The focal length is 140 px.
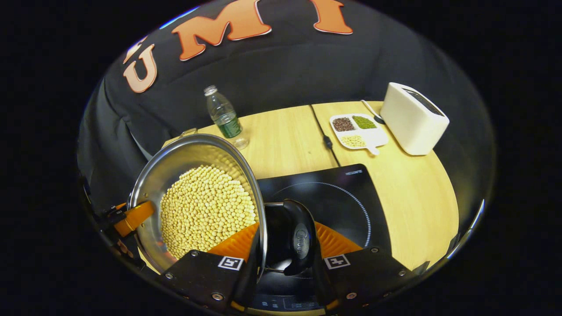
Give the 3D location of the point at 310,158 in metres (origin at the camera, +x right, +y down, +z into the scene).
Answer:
(0.065, -0.008, 0.311)

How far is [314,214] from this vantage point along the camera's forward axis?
190 mm

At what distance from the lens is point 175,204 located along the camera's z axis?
0.580 ft

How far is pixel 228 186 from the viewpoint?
0.192 metres

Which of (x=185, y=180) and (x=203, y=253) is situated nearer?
(x=203, y=253)

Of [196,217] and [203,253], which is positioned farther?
[196,217]

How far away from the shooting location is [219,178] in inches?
7.83

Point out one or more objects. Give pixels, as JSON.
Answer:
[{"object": "white toaster", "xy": [412, 118]}, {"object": "black cable", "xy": [326, 138]}, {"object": "clear plastic bottle", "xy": [225, 116]}]

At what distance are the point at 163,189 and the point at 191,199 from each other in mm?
75

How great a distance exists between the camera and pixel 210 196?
184 mm

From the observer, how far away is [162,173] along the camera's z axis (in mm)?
178

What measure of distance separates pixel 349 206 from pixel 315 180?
74 mm

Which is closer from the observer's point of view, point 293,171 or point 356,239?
point 356,239

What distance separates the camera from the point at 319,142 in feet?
1.073

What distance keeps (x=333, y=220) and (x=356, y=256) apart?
120 millimetres

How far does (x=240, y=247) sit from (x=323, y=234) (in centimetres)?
7.2

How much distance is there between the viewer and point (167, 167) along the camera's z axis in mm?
181

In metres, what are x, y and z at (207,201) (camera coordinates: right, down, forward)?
(-0.109, 0.067, 0.177)
